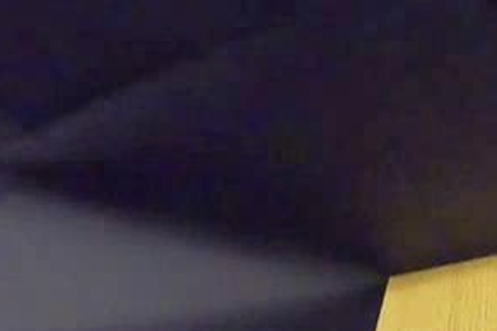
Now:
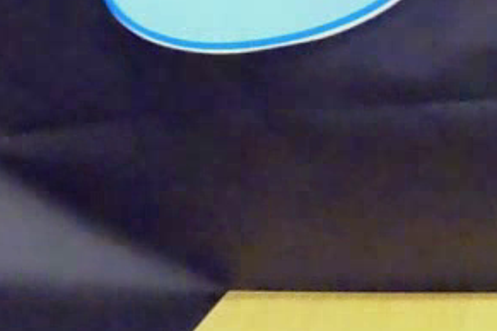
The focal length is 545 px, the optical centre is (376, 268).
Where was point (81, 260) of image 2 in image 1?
[175, 287]
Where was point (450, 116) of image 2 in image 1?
out of view
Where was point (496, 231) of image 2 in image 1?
out of view
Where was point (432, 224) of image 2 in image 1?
out of view
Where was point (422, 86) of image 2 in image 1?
out of view
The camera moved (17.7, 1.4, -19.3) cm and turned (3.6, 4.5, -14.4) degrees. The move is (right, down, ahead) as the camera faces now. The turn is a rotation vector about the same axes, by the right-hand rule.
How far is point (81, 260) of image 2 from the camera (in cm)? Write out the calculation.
Same point in image 1: (175, 287)
Lens distortion: too large to triangulate
Depth by eye ~ 62.6 cm
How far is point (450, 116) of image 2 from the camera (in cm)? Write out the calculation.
Same point in image 1: out of view, so can't triangulate
Depth by eye ~ 44.6 cm
